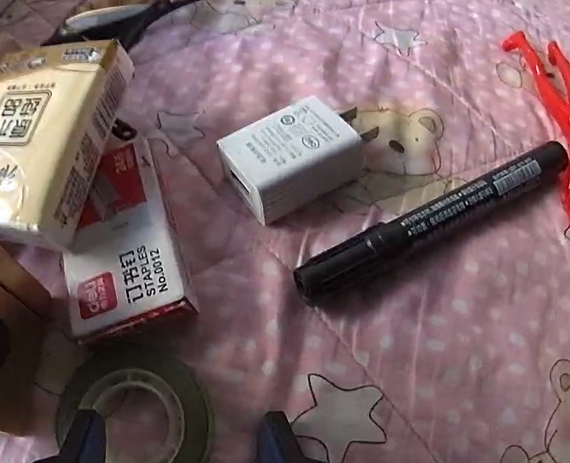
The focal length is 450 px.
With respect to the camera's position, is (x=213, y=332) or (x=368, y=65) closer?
(x=213, y=332)

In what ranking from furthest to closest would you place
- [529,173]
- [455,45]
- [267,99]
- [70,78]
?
[455,45] > [267,99] > [529,173] > [70,78]

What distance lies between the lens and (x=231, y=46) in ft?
0.688

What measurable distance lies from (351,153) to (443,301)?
0.057 meters

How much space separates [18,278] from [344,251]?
0.329 feet

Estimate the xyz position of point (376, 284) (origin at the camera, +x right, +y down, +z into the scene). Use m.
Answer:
(0.030, 0.016, 0.143)

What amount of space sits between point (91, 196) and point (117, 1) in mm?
143

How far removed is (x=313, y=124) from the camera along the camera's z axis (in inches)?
6.06

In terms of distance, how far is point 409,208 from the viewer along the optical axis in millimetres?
160

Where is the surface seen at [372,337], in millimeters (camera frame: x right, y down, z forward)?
(28, 31, 134)

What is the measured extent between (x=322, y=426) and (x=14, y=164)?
125 millimetres

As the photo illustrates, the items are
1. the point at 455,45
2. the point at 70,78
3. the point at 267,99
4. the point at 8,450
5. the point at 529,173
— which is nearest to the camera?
the point at 8,450

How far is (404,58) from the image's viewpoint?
206 millimetres

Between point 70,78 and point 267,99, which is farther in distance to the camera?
point 267,99

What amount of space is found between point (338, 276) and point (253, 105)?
0.290ft

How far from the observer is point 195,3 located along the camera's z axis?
235 mm

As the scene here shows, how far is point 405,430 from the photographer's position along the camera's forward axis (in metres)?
0.119

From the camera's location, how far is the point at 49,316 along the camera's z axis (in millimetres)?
134

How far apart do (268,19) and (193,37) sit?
42 millimetres

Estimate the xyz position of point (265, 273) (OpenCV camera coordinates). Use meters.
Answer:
(-0.006, 0.014, 0.144)

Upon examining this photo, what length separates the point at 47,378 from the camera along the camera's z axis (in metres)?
0.124

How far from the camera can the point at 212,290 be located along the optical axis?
141mm

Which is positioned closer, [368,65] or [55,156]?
[55,156]
